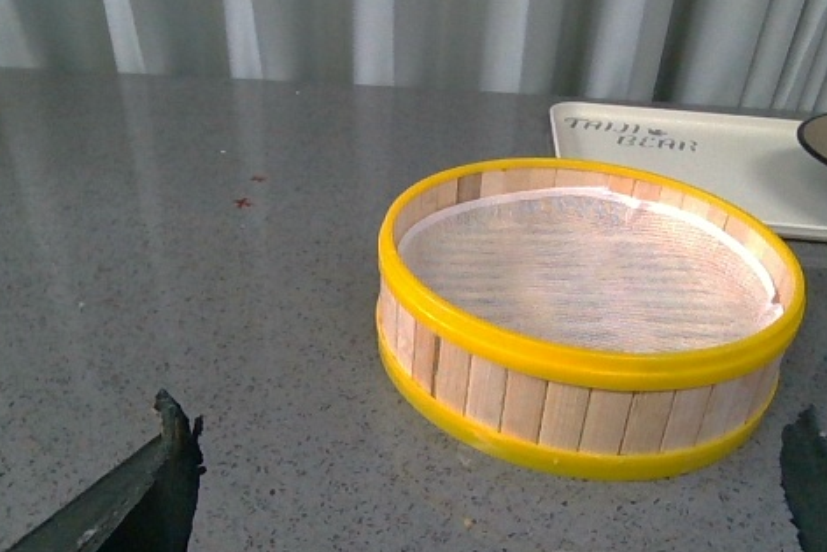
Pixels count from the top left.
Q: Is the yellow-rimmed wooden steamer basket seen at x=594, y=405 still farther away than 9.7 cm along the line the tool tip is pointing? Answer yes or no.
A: yes
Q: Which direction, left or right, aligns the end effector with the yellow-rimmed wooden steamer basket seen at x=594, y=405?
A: right
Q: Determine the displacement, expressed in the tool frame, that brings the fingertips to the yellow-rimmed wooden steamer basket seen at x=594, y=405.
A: 6.2 cm right; 10.9 cm down; 14.7 cm forward
